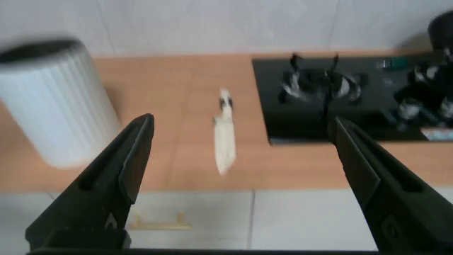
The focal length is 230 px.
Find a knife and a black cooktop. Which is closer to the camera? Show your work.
Knife: at (224, 127), depth: about 48.9 cm
Black cooktop: at (298, 112), depth: about 54.2 cm
Comparison: 48.9 < 54.2
Closer to the camera: knife
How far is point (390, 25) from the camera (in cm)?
77.8
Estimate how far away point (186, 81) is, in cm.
66.4
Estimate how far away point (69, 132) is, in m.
0.40
